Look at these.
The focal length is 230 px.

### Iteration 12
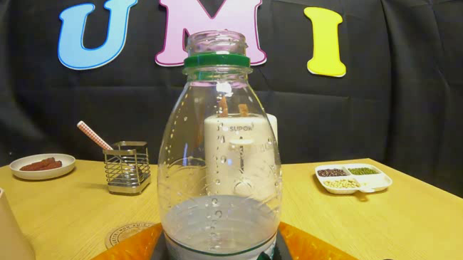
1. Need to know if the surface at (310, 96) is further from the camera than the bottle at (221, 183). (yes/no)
yes
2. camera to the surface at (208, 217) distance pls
roughly 3.9 inches
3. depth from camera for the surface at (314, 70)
roughly 27.4 inches
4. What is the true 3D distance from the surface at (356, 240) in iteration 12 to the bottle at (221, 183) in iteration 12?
roughly 10.2 inches

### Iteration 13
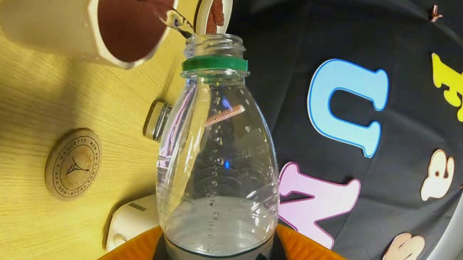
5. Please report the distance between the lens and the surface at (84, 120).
roughly 9.1 inches
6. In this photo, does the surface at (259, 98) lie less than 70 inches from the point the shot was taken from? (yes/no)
yes
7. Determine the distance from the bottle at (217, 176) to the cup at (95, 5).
roughly 3.6 inches
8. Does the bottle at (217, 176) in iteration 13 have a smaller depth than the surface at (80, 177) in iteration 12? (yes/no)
yes

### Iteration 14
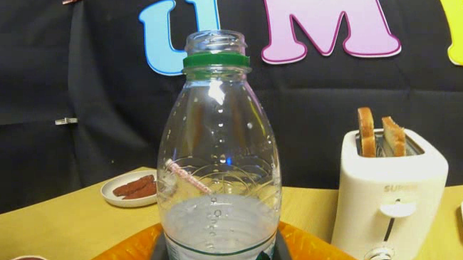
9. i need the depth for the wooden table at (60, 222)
roughly 14.8 inches
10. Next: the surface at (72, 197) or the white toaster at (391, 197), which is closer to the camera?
the white toaster at (391, 197)
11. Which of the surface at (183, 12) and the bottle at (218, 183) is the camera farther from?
the surface at (183, 12)

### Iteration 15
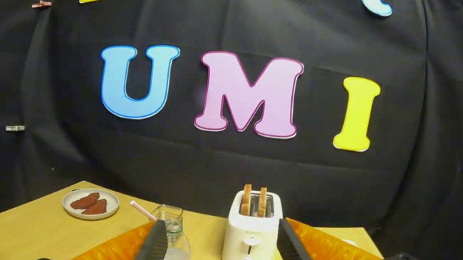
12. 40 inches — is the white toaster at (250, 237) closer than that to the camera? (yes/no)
yes
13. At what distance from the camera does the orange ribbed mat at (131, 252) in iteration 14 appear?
roughly 3.8 inches
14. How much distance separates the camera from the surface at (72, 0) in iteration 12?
roughly 24.0 inches
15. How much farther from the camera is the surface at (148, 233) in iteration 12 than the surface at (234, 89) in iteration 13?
0.9 inches
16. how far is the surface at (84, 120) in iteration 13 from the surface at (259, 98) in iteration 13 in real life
roughly 20.9 inches
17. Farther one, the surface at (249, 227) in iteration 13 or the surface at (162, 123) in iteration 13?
the surface at (162, 123) in iteration 13
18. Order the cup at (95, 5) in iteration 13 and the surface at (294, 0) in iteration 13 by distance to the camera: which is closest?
the cup at (95, 5) in iteration 13
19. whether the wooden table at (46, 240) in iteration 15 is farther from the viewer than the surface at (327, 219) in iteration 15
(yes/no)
no
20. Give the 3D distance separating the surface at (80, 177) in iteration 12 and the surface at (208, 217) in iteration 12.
roughly 20.5 inches
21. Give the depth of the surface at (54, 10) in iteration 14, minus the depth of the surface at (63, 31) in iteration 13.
27.3 inches
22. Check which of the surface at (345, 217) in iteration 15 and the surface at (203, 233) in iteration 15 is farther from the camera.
the surface at (345, 217) in iteration 15
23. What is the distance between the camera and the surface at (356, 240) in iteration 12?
roughly 9.4 inches
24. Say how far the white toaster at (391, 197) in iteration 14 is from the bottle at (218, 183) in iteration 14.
roughly 6.6 inches
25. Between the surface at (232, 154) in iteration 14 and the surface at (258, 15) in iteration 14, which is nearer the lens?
the surface at (232, 154) in iteration 14
